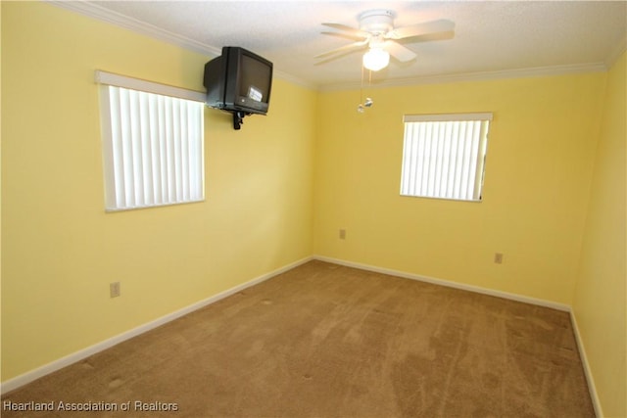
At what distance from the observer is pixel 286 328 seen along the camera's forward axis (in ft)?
9.46

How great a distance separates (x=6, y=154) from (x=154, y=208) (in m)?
0.98

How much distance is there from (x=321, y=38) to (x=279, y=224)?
87.2 inches

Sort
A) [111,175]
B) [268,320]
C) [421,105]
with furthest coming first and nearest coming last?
[421,105] > [268,320] > [111,175]

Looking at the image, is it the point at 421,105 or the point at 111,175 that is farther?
the point at 421,105

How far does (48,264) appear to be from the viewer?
2145mm

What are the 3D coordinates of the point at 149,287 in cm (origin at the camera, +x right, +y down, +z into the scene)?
(-133, 64, 276)

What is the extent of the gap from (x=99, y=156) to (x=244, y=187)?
1454 millimetres

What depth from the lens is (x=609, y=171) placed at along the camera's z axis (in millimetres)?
2578

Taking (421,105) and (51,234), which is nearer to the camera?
(51,234)

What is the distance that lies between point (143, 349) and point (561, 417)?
274 centimetres

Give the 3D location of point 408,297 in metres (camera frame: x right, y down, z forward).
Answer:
(1.01, 0.94, 3.63)

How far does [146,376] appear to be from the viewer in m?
2.20

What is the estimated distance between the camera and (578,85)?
3176 millimetres

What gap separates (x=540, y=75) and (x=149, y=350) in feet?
13.8

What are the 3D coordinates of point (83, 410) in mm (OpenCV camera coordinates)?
(-1280, 1125, 1898)

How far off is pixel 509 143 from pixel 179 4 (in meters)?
3.23

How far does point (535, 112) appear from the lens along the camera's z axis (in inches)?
133

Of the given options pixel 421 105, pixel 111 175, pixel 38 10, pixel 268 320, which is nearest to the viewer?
pixel 38 10

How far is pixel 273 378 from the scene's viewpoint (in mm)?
2229

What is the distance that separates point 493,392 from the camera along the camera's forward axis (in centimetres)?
217

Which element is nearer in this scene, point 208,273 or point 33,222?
point 33,222

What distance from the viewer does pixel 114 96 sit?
237cm
